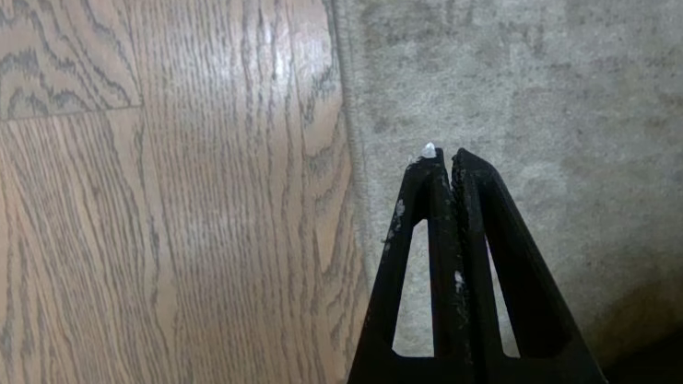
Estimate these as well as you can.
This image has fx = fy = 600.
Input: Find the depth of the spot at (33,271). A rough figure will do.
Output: 54 cm
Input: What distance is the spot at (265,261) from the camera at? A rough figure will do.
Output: 52 cm
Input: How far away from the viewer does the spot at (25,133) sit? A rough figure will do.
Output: 52 cm
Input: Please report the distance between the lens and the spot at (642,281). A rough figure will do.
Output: 48 cm
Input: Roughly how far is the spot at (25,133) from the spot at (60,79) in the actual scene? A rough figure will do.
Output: 6 cm
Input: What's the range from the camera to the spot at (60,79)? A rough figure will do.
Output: 50 cm
